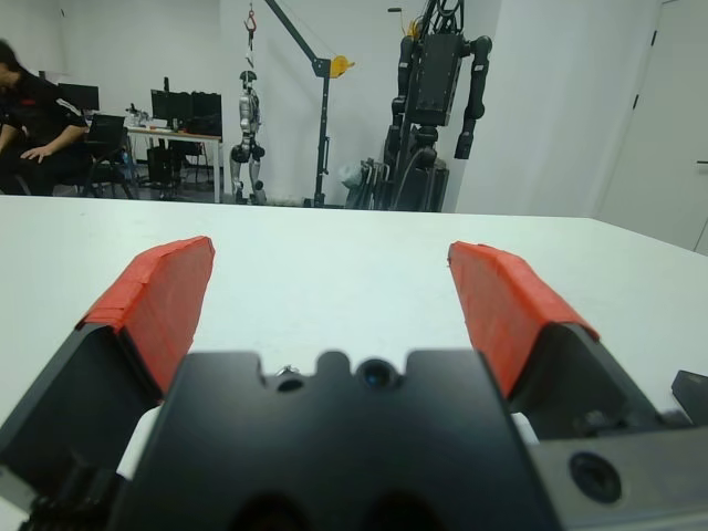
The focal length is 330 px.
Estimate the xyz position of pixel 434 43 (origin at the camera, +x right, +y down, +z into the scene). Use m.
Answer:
(0.493, -1.141, 1.613)

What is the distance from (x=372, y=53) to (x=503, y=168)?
5.035ft

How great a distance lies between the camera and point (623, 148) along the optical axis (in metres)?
2.52

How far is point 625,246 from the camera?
641 mm

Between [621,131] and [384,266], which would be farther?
[621,131]

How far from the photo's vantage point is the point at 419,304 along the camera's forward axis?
1.045ft

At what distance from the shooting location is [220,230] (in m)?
0.49

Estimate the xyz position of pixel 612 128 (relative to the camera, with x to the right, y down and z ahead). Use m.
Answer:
(2.132, -1.138, 2.496)

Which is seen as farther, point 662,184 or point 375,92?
point 375,92

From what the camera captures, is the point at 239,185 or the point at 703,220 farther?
the point at 239,185

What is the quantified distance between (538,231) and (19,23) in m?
4.81

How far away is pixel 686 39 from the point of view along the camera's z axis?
2017 millimetres

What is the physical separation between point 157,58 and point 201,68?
47.3cm

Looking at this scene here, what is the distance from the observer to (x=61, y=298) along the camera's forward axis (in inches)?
10.76

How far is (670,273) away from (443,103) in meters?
1.49

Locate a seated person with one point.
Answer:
[29,110]

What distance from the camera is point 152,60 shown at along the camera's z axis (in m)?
3.52

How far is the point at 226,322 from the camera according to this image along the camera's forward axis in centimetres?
26.1
